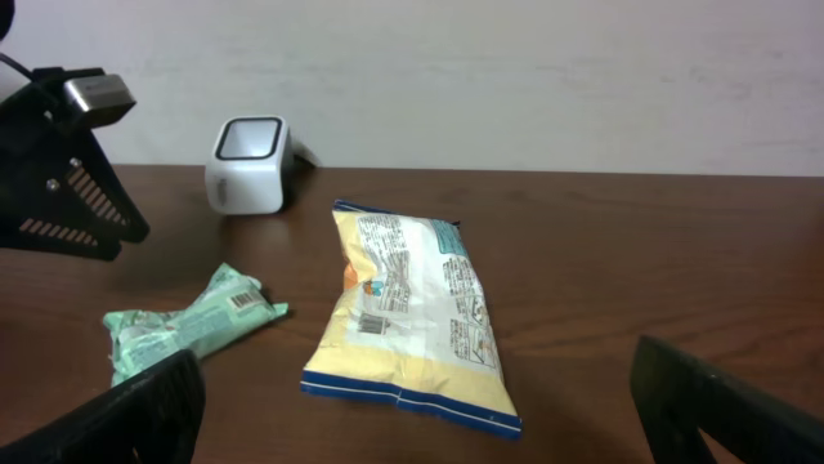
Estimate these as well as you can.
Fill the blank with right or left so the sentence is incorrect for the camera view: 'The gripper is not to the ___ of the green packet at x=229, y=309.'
Right
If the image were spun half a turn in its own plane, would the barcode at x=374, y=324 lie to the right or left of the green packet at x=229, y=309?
Left
